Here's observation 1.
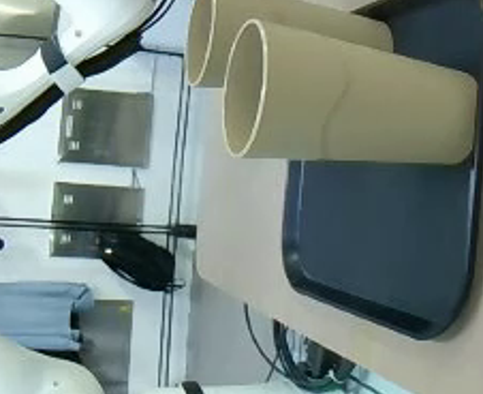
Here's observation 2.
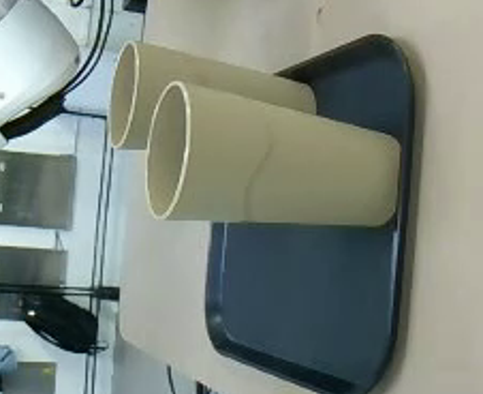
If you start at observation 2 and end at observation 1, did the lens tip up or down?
down
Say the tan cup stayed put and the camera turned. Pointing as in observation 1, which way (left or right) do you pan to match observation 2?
right
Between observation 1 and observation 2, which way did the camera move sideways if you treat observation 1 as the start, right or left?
right
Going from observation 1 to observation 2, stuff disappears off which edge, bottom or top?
bottom
